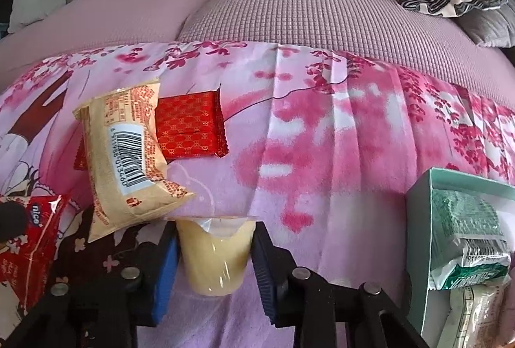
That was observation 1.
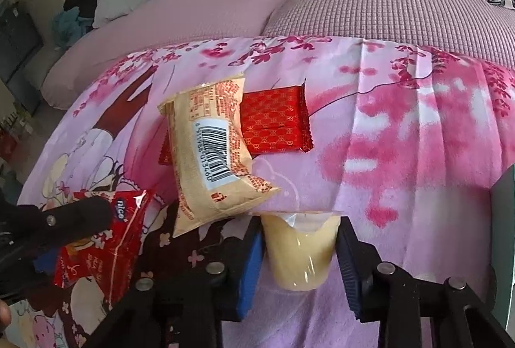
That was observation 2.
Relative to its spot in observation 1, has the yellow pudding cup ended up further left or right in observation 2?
right
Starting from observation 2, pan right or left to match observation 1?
right
